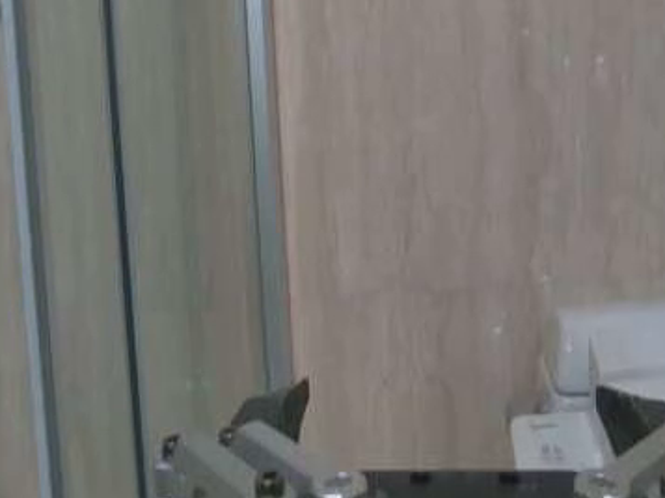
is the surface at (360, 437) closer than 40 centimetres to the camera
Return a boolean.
False
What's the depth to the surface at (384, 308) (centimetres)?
Estimated at 85.3 centimetres.
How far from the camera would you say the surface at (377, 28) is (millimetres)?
That's 844 millimetres.
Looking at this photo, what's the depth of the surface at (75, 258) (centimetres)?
44.8 centimetres.
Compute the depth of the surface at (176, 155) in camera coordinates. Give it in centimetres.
63.5 centimetres.
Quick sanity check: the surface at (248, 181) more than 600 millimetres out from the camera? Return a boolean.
True
